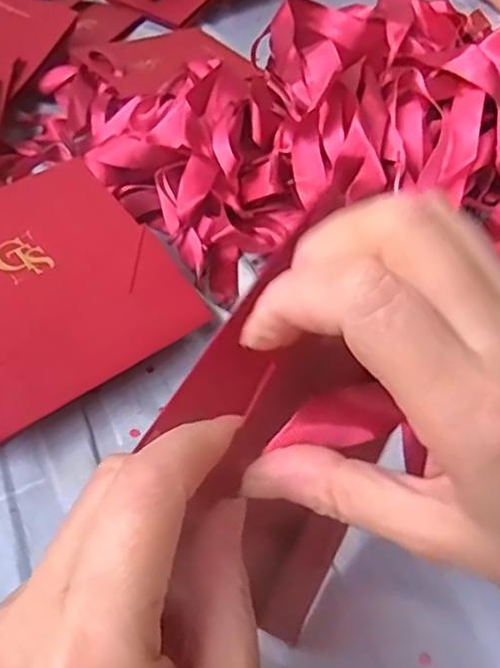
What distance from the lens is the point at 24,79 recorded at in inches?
23.84

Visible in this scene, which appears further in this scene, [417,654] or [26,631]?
[417,654]

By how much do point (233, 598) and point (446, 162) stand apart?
359 millimetres

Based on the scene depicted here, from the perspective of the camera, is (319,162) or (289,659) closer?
(289,659)

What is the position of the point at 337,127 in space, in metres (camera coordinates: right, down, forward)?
(0.057, -0.131, 0.420)

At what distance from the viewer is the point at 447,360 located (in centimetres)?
14.1

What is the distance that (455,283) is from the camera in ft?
0.505

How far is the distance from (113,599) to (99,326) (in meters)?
0.245

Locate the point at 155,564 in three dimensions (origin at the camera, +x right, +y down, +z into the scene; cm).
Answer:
(-2.1, 5.1, 13.7)

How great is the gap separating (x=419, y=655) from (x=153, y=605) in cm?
17.9

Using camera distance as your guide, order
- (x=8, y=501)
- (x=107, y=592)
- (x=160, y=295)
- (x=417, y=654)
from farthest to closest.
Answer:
(x=160, y=295) > (x=8, y=501) > (x=417, y=654) > (x=107, y=592)

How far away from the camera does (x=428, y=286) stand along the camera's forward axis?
0.153 metres

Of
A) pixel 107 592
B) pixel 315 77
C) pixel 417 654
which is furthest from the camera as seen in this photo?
pixel 315 77

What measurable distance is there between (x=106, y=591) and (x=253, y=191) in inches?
13.70

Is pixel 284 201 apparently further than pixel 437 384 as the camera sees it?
Yes

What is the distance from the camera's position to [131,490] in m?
0.144

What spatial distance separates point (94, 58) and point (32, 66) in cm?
6.6

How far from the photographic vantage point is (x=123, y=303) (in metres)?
0.368

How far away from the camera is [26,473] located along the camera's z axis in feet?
1.115

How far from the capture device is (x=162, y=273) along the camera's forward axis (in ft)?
1.245

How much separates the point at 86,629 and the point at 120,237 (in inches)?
11.28

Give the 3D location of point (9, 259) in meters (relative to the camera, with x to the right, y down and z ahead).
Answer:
(-0.136, -0.041, 0.372)

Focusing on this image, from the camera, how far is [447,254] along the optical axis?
0.514ft
